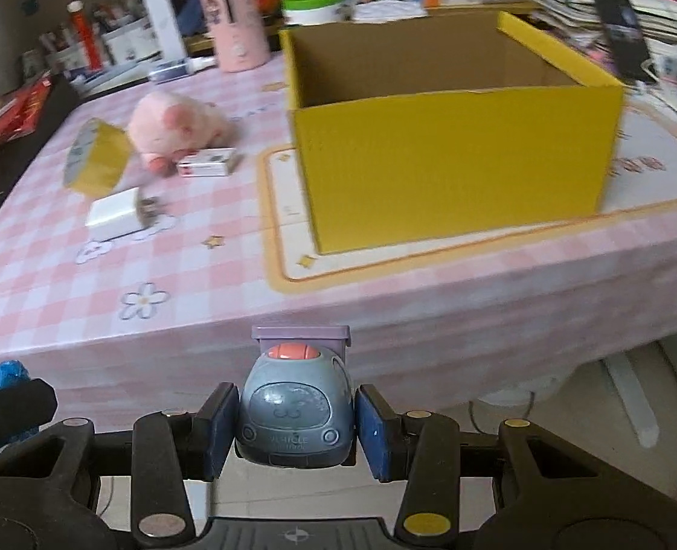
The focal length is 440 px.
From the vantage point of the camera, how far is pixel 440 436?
86 millimetres

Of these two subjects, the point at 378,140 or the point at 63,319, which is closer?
the point at 378,140

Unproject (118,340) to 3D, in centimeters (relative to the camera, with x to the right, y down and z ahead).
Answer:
(-16.3, 4.8, 30.5)

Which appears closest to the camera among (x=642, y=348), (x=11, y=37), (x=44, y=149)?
(x=44, y=149)

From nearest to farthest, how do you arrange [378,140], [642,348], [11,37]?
[378,140]
[11,37]
[642,348]

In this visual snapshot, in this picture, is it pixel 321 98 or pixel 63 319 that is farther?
pixel 321 98

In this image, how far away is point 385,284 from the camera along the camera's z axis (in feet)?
1.032

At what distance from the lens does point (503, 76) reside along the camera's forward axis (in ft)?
1.504

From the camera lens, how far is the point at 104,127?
15.69 inches

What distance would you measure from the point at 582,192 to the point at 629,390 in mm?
930

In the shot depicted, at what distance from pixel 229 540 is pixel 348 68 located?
46.5cm

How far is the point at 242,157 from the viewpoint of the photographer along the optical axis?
45.9 cm

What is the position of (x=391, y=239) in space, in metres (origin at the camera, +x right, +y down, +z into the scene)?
(0.039, -0.027, 0.336)

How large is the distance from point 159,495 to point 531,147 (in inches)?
12.07

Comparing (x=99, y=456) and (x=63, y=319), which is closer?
(x=99, y=456)

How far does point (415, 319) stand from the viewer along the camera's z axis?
0.327 metres

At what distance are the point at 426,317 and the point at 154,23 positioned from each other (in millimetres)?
683

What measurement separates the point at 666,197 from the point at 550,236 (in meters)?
0.164

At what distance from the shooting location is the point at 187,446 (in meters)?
0.090

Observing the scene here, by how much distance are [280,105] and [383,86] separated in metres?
0.150

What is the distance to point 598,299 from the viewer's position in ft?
1.154

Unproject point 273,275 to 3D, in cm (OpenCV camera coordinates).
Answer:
(-4.8, 0.0, 33.1)

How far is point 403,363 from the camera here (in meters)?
0.360
